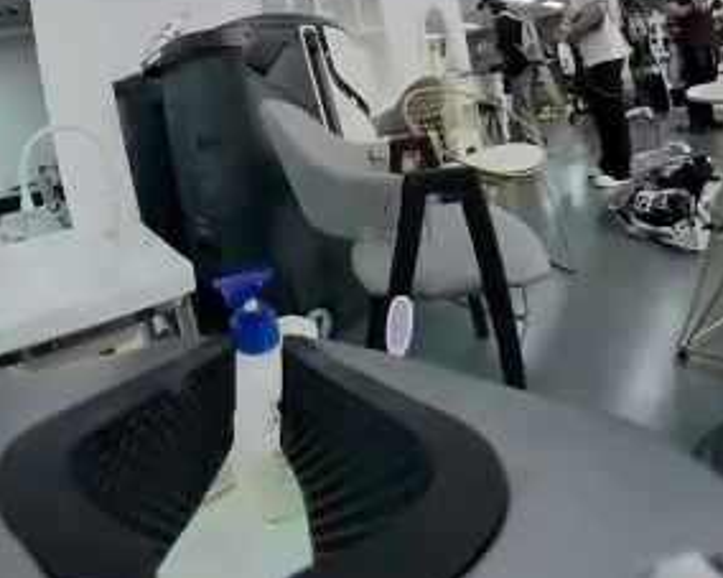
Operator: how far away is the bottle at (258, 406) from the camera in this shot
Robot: 25.1 cm or so.
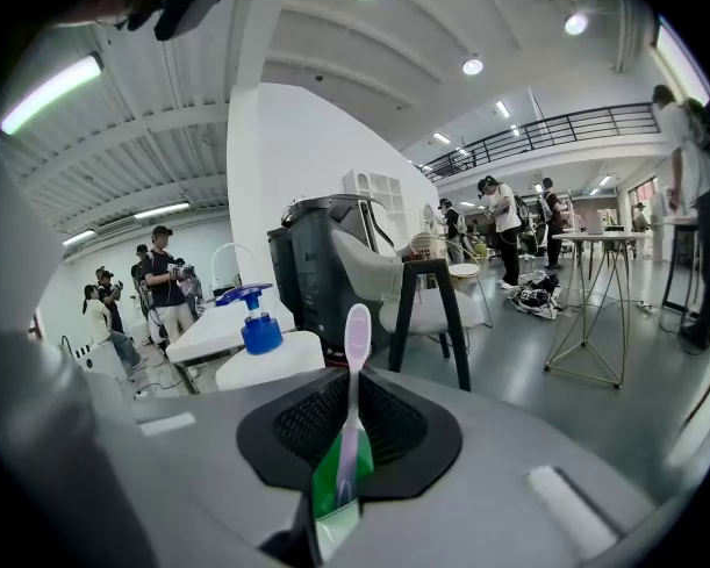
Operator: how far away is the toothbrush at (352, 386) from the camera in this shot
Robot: 10.2 cm or so.
